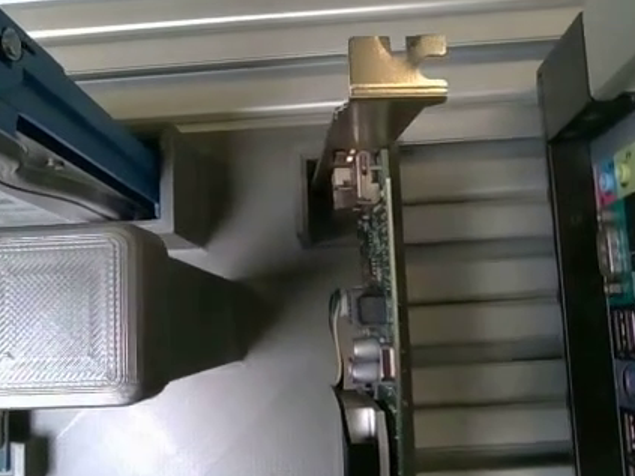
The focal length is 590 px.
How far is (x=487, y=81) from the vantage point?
0.243 m

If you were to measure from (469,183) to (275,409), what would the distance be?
11.7 centimetres

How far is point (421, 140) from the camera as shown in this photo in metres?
0.241

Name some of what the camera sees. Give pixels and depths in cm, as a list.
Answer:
- gpu [377,323]: 15.3 cm
- grey tray post [185,189]: 21.1 cm
- metal end bracket [397,69]: 11.4 cm

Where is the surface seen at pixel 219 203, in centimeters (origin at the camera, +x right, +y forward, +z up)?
(-3.9, 23.6, 1.4)

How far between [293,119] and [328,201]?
6.0 centimetres

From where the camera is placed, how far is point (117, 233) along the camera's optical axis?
0.091m

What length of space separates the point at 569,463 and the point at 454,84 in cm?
15.5

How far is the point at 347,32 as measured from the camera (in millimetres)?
250

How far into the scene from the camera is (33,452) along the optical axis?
21.9 cm

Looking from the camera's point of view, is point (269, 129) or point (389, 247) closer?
point (389, 247)

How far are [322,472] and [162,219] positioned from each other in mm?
111

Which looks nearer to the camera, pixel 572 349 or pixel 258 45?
pixel 572 349

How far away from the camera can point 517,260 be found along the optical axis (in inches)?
9.12

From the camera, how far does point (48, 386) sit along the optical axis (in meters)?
0.088

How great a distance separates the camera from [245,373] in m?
0.226

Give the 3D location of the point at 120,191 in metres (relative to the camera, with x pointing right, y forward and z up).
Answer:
(-0.061, 0.183, 0.014)

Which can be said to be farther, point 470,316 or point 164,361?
point 470,316
